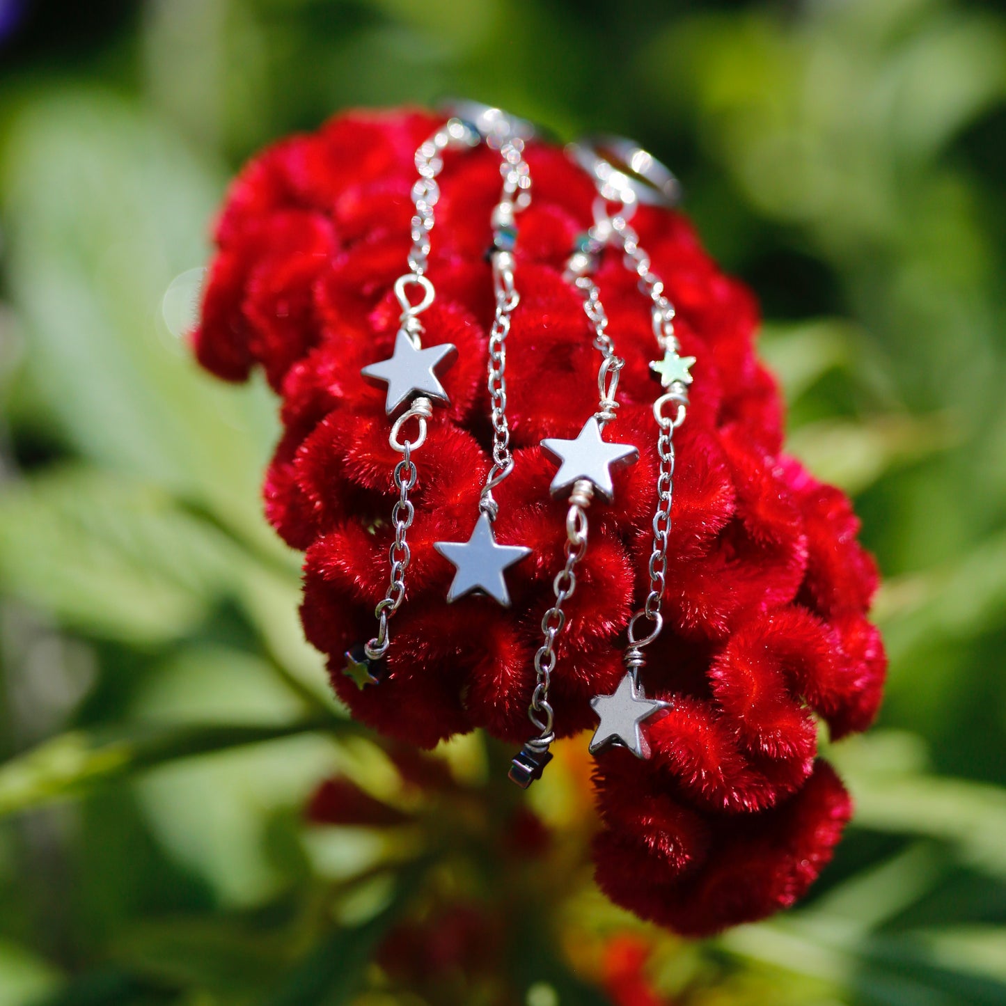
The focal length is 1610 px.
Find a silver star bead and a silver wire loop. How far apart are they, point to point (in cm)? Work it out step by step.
Silver star bead: at (481, 562), depth: about 11.0 cm
Silver wire loop: at (626, 170), depth: about 15.5 cm
Difference in the image plane: about 3.8 cm
Depth difference = 15.5 - 11.0 = 4.5 cm
Total distance = sqrt(difference in the image plane^2 + depth difference^2) = sqrt(3.8^2 + 4.5^2) = 5.9 cm
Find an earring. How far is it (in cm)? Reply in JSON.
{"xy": [668, 418], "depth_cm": 11.8}
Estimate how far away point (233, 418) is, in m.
0.184
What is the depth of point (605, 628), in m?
0.111
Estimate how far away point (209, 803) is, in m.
0.181
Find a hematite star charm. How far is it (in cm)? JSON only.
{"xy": [411, 371], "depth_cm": 11.7}
